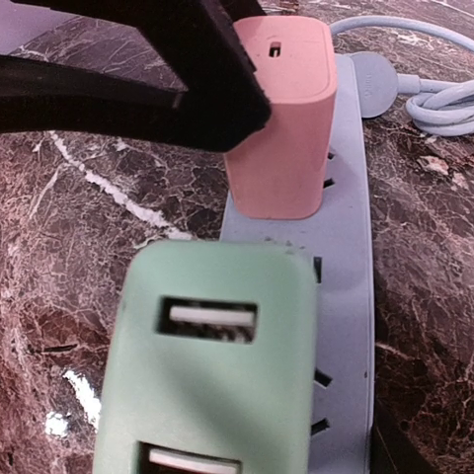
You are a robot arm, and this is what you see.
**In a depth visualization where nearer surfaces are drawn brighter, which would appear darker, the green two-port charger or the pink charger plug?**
The pink charger plug.

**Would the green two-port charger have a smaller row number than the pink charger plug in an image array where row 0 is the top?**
No.

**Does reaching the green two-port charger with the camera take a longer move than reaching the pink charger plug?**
No.

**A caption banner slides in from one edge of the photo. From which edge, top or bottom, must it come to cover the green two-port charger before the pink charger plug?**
Bottom.

